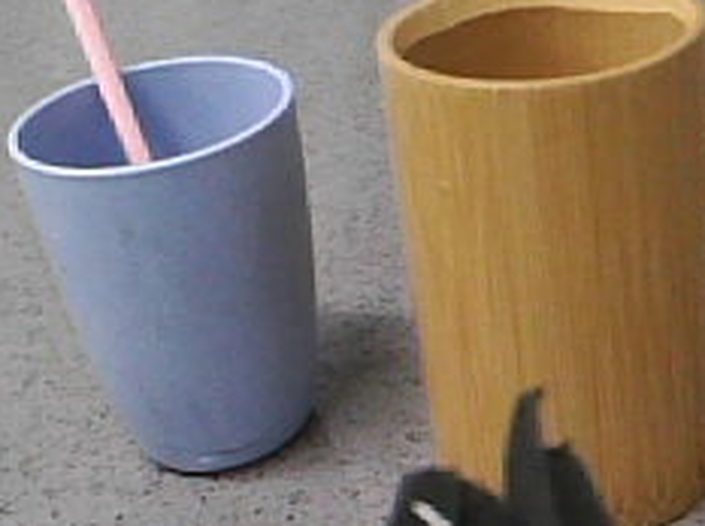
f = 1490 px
Would it be wrong to deny that the blue cup at (180, 252) is to the left of the bamboo cup at (549, 116), from the camera's perspective?
Yes
To stop the blue cup at (180, 252) from being pushed sideways into the bamboo cup at (549, 116), which side of the blue cup at (180, 252) should a stopper go on, left or right, as the camera sees it?
Right
